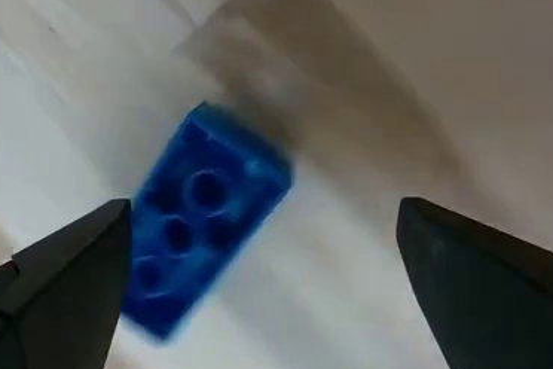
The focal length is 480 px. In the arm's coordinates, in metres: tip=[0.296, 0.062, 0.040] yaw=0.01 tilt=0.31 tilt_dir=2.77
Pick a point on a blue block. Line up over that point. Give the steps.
Blue block: pixel (196, 216)
Spot straight below the gripper: (277, 199)
Gap right in the image ≈ -0.021 m
Gap up in the image ≈ -0.005 m
Image right, in the arm's axes = (cos(yaw), sin(yaw)) = (cos(0.01), sin(0.01)) = (1.000, 0.010)
Image up, in the arm's axes = (-sin(yaw), cos(yaw)) = (-0.010, 1.000)
Move = gap right × image right + gap up × image up = -0.021 × (1.000, 0.010) + (-0.005) × (-0.010, 1.000) = (-0.021, -0.005) m
Goal = tip + move = (0.296, 0.062) + (-0.021, -0.005) = (0.275, 0.057) m
Distance to move = √((-0.021)² + (-0.005)²) = 0.022 m
Lined up to begin with (within 0.02 m)? 0.022 ≥ 0.02, so no
